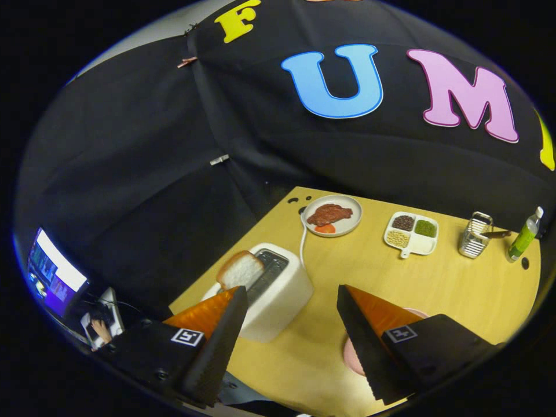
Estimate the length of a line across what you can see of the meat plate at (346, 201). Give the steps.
Physical size ~ 21.2 cm
Opposite edges: (300, 216), (361, 216)
Size in pixels = 361 - 300 = 61 px
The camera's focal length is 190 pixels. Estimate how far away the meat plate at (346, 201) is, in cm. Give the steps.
Depth = focal length * physical size / size in pixels = 190 * 21.2 / 61 = 66.0 cm
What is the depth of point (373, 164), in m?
0.60
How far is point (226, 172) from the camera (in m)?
0.94
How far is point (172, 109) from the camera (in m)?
0.58
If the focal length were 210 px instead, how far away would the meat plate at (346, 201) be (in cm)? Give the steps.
Depth = focal length * physical size / size in pixels = 210 * 21.2 / 61 = 73.0 cm
